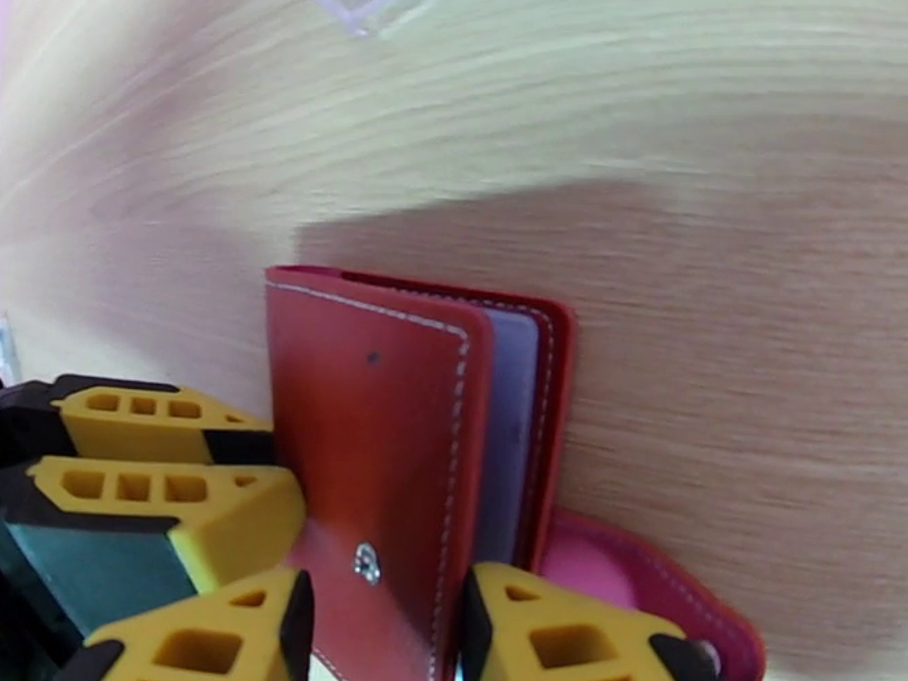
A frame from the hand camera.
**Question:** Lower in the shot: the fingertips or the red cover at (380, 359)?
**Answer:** The fingertips.

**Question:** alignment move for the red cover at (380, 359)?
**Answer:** Left 2 millimeters; up 32 millimeters.

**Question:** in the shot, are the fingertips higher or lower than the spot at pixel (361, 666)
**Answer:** Higher.

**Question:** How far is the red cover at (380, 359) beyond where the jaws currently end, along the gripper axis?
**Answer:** 24 millimeters.

